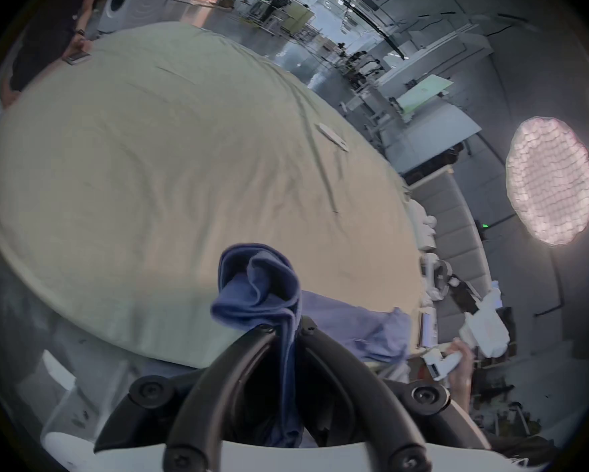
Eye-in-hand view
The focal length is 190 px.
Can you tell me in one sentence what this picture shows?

A dark gripper holds a bunched piece of blue-purple fabric over a large table with a pale cover, in a cluttered room with a glowing round lamp.

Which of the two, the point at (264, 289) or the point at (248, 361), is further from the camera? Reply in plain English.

The point at (264, 289) is the farther one.

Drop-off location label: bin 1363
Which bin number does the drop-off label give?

Bin 1363

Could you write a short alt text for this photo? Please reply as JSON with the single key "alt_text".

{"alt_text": "Wrist camera view of a gripper holding blue-purple cloth above a pale covered table"}

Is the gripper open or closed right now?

Closed on the cloth

